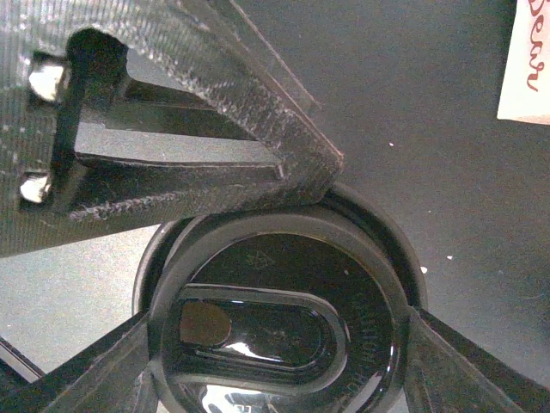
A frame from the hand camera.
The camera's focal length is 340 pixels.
What's the z-distance of the spot at pixel x=500, y=345 from the camera?
211 millimetres
What distance is the spot at pixel x=219, y=90 from the camera at?
57 millimetres
Camera-to-spot at pixel x=100, y=282 range?
217 millimetres
Out of the spot at pixel x=502, y=212 and the spot at pixel x=306, y=333, which is closer in?
the spot at pixel x=306, y=333
Where along the depth axis is the spot at pixel x=531, y=178, counting from the camera?
197 millimetres
What's the camera's distance to the spot at pixel x=399, y=77?
193 millimetres
How far does the spot at pixel x=500, y=345 sit from the spot at pixel x=502, y=212?
85 millimetres
